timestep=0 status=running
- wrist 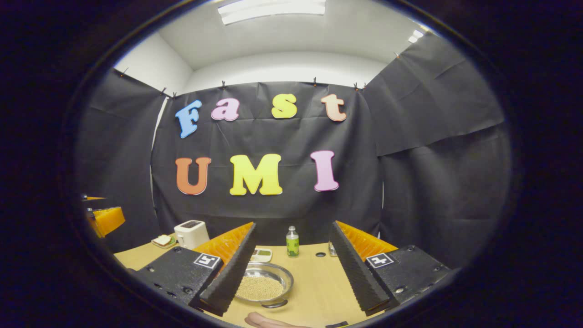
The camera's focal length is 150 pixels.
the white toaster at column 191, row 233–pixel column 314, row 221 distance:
75.7 centimetres
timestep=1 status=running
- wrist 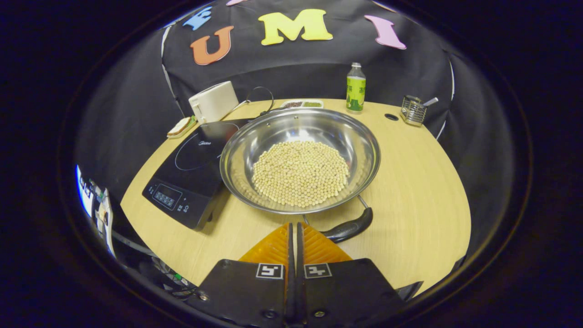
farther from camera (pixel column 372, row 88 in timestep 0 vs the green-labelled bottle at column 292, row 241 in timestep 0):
pixel column 372, row 88 in timestep 0
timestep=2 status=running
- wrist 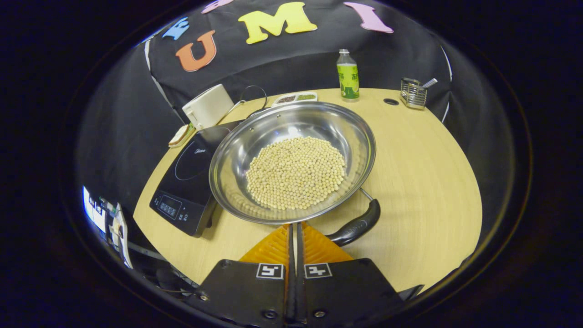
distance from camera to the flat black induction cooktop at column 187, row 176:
27.3 centimetres
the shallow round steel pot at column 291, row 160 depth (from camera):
26.5 centimetres
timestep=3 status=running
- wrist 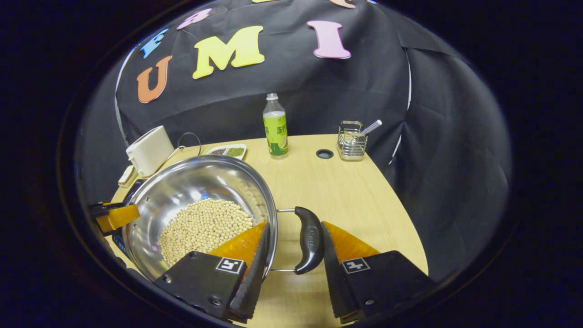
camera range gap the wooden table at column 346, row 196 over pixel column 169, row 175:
10.9 centimetres
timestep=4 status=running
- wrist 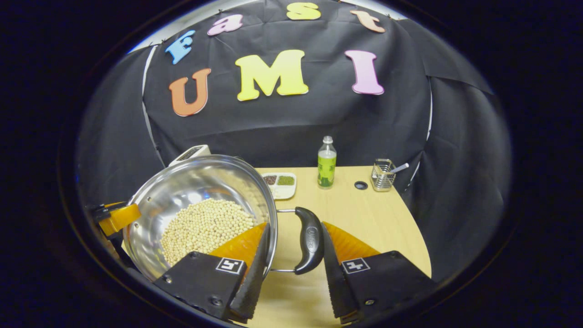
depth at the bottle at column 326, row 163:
47.5 centimetres
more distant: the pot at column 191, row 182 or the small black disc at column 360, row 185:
the small black disc
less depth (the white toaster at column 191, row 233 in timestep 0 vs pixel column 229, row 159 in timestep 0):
the white toaster at column 191, row 233 in timestep 0
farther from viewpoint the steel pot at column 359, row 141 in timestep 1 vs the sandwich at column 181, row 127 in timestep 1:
the sandwich
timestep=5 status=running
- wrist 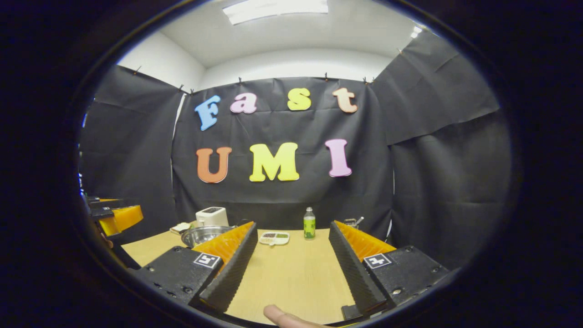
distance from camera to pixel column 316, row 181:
100.6 centimetres
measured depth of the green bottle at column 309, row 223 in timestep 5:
69.4 centimetres
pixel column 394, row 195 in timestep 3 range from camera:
28.5 centimetres
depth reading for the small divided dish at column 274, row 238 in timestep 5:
70.8 centimetres
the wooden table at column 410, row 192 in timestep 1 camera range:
21.3 centimetres
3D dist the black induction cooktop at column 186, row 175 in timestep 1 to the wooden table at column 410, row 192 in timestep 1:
45.0 centimetres
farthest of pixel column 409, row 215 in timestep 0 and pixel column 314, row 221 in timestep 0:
pixel column 314, row 221 in timestep 0
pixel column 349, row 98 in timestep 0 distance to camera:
107.7 centimetres
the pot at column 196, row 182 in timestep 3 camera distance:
22.3 centimetres
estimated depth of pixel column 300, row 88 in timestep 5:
111.3 centimetres
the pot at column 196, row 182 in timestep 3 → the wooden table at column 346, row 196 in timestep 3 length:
30.9 centimetres
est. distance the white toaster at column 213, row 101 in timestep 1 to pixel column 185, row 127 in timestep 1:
19.9 centimetres
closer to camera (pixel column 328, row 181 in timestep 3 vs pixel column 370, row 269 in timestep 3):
pixel column 370, row 269 in timestep 3
